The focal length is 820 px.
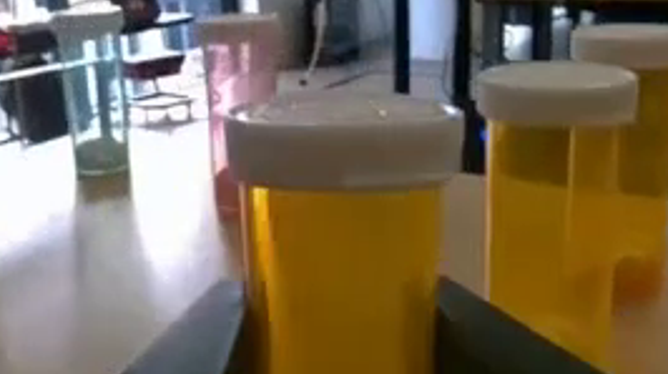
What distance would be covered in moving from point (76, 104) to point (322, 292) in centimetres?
24.2

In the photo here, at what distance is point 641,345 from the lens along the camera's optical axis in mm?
179

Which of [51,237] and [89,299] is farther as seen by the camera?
[51,237]

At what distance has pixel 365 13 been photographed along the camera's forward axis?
5.173 metres

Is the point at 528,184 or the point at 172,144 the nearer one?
the point at 528,184

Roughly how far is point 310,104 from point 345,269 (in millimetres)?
19

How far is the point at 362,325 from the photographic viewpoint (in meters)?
0.087

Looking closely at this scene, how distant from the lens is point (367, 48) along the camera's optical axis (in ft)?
17.087

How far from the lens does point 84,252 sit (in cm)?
23.1

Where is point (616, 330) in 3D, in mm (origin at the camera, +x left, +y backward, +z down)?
(-61, -185, 31)

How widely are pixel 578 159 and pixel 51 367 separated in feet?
0.376

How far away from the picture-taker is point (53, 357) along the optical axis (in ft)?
0.575

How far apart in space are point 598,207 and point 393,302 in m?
0.071

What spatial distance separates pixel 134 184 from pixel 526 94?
0.189m

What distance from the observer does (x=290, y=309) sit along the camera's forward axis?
8.7 centimetres

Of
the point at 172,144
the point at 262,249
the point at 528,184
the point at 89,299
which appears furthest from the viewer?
the point at 172,144

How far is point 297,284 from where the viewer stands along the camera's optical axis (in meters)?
0.086

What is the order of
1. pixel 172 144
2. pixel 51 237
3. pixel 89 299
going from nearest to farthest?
pixel 89 299 < pixel 51 237 < pixel 172 144

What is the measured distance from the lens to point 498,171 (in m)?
0.147

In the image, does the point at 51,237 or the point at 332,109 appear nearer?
the point at 332,109

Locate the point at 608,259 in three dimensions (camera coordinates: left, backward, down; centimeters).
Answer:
(-4.9, -15.2, 1.3)

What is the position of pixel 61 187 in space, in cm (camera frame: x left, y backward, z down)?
(10.1, -29.2, 0.0)

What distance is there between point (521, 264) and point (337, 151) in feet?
0.264
